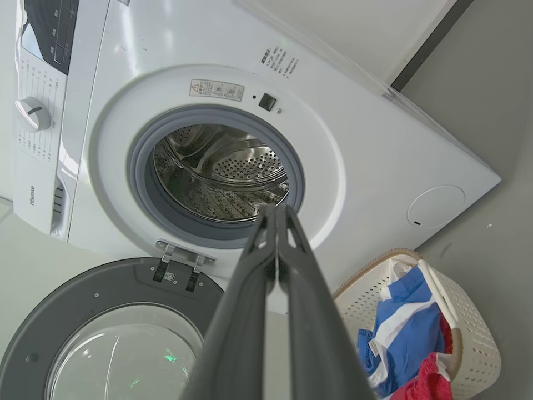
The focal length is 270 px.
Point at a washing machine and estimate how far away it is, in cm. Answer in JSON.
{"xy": [192, 120], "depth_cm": 44.8}
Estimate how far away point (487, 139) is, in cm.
59.9
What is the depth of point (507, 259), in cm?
47.4
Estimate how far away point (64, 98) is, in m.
0.424
